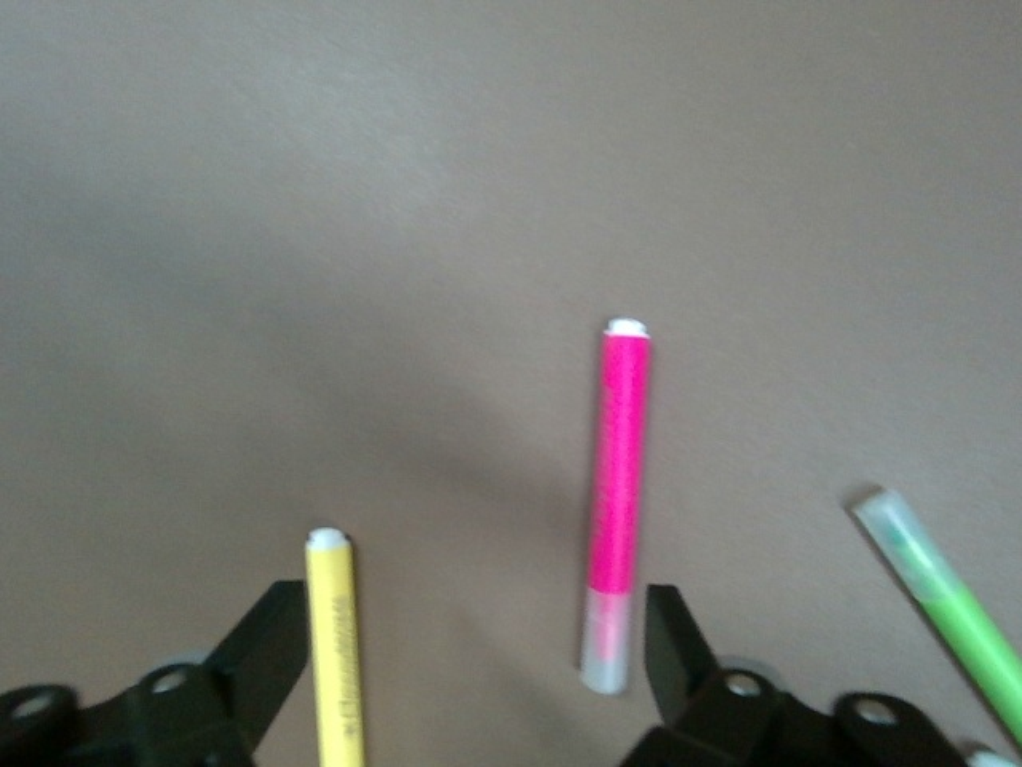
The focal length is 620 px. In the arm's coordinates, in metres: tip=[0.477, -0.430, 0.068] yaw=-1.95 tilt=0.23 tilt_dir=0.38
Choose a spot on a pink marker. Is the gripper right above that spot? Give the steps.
Pink marker: pixel (615, 497)
Spot straight below the gripper: (518, 569)
Gap right in the image ≈ 0.036 m
Gap up in the image ≈ 0.027 m
Image right, in the arm's axes = (cos(yaw), sin(yaw)) = (cos(-1.95), sin(-1.95)) = (-0.370, -0.929)
Image up, in the arm's axes = (-sin(yaw), cos(yaw)) = (0.929, -0.370)
Move = gap right × image right + gap up × image up = 0.036 × (-0.370, -0.929) + 0.027 × (0.929, -0.370) = (0.012, -0.043) m
New position = tip + move = (0.477, -0.430) + (0.012, -0.043) = (0.489, -0.473) m
Distance to move = √(0.012² + (-0.043)²) = 0.045 m
Lined up (within 0.02 m)? 0.045 ≥ 0.02, so no
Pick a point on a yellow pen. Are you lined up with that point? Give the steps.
Yellow pen: pixel (332, 641)
Spot straight below the gripper: (518, 569)
Gap right in the image ≈ -0.070 m
Gap up in the image ≈ -0.027 m
Image right, in the arm's axes = (cos(yaw), sin(yaw)) = (cos(-1.95), sin(-1.95)) = (-0.370, -0.929)
Image up, in the arm's axes = (-sin(yaw), cos(yaw)) = (0.929, -0.370)
Move = gap right × image right + gap up × image up = -0.070 × (-0.370, -0.929) + (-0.027) × (0.929, -0.370) = (0.001, 0.075) m
New position = tip + move = (0.477, -0.430) + (0.001, 0.075) = (0.478, -0.355) m
Distance to move = √(0.001² + 0.075²) = 0.075 m
Lined up (within 0.02 m)? 0.075 ≥ 0.02, so no
